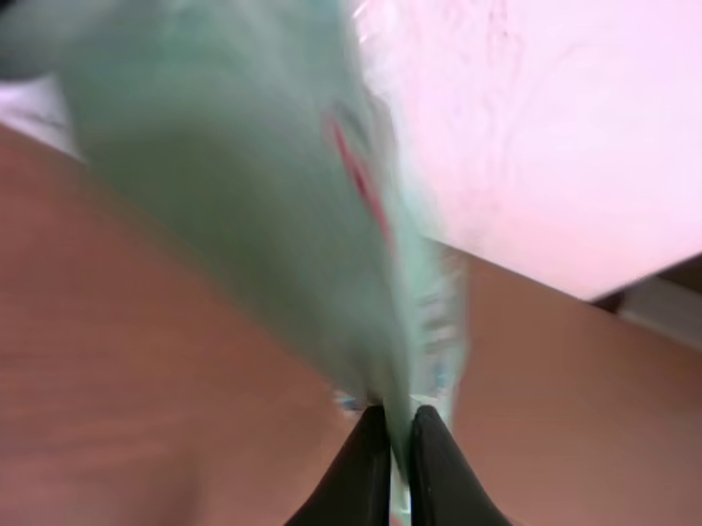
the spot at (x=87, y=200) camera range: 24.4 cm.
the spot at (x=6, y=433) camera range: 25.6 cm.
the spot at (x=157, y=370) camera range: 35.3 cm.
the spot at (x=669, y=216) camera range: 37.6 cm.
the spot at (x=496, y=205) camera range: 58.4 cm.
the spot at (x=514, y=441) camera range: 86.1 cm.
